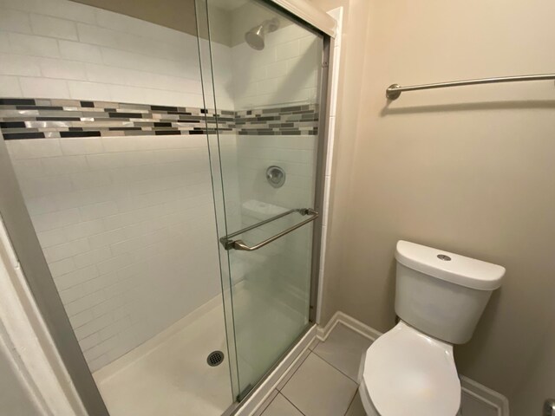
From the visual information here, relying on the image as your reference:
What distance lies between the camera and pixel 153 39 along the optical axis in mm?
1247

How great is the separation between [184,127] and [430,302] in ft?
5.55

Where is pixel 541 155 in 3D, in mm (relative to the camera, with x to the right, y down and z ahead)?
(1038, -206, 894)

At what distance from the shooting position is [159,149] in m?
1.38

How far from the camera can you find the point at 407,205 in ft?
4.07

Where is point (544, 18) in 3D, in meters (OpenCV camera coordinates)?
(0.95, -0.67, 0.81)

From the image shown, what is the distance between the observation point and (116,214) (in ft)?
4.19

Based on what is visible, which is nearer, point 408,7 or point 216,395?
point 408,7

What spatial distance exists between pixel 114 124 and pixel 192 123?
454mm

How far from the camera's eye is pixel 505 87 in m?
0.91

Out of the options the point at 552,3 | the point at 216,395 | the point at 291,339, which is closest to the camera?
the point at 552,3

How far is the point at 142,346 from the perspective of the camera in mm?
1500

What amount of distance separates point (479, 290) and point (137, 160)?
180cm

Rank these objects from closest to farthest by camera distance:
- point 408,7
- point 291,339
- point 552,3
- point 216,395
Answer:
point 552,3
point 408,7
point 216,395
point 291,339

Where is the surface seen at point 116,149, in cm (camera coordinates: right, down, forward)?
(-86, -31, 121)

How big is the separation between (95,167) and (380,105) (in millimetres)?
1508

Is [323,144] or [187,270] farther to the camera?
[187,270]

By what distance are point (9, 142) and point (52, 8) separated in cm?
59

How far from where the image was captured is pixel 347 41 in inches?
41.6

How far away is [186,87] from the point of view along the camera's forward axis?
4.69 feet

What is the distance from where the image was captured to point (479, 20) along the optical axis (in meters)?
0.90

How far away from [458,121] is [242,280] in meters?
1.24
